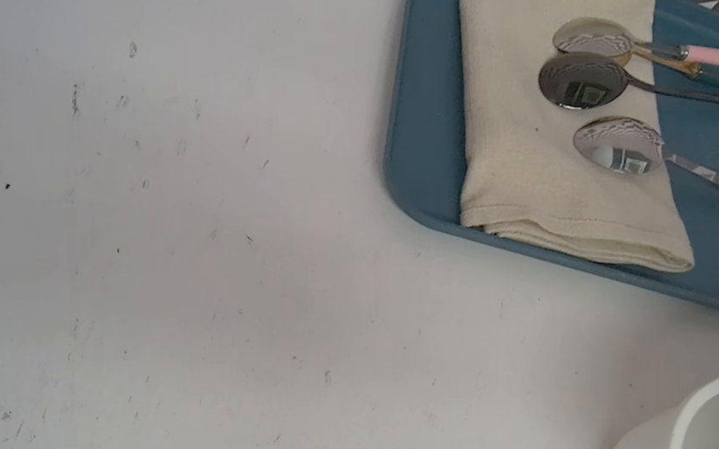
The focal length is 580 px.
the spot at (452, 208) farther than the spot at (151, 205) by: 0.05 meters
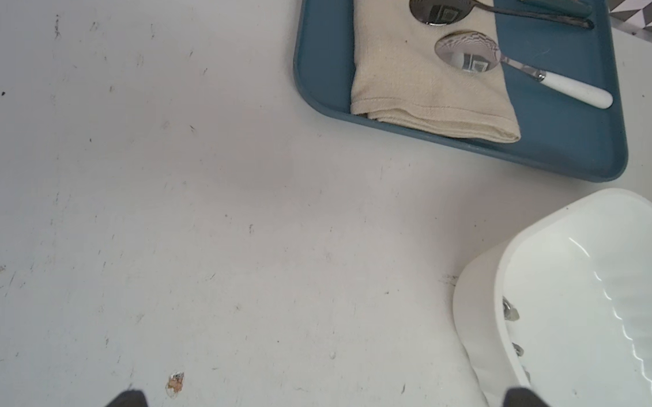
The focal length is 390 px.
the spot at (589, 159) farther than the spot at (31, 117) by: 0.14 meters
